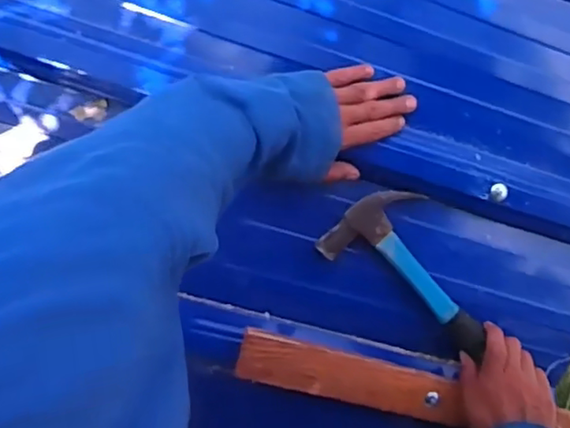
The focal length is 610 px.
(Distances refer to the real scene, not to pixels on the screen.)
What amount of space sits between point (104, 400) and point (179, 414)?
8.4 cm

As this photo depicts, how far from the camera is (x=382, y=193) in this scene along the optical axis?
643mm

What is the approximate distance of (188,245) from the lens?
38.1cm

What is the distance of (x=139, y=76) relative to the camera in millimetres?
626

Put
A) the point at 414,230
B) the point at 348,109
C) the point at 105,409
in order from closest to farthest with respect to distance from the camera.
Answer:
the point at 105,409 → the point at 348,109 → the point at 414,230

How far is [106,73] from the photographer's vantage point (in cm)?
62.6

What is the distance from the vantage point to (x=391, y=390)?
2.221ft

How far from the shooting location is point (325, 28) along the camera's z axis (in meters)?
0.644

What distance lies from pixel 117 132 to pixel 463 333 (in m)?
0.450

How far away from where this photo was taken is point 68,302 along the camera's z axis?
0.857ft

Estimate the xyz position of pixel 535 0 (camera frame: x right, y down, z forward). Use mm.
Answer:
(276, -235, 648)

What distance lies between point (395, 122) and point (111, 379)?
0.452m

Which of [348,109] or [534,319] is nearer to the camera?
[348,109]

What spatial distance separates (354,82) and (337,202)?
133 mm

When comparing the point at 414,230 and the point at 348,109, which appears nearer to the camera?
the point at 348,109

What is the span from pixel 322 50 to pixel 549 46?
0.266m

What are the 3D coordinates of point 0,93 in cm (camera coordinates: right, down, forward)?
(-28.0, -12.0, 64.8)

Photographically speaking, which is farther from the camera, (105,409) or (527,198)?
(527,198)

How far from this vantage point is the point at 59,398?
0.234 metres

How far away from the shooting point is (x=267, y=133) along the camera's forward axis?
55.6 cm

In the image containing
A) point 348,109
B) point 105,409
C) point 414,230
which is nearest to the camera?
point 105,409

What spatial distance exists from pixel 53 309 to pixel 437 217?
52.4cm

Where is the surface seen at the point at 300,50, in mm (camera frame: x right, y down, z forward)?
(18, -172, 648)
